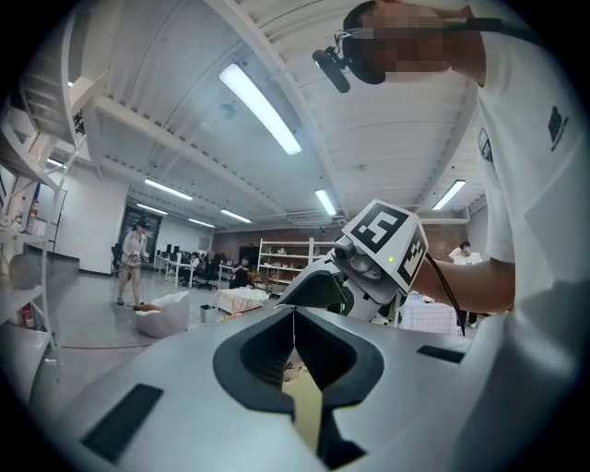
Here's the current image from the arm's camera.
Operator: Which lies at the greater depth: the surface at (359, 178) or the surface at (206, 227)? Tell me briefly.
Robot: The surface at (206, 227) is further away.
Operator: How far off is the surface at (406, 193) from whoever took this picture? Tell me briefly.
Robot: Maybe 2.78 meters.
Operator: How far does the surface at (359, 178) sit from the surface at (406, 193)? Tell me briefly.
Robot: 1.37 meters
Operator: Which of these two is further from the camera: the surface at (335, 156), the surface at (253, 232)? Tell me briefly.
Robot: That's the surface at (253, 232).
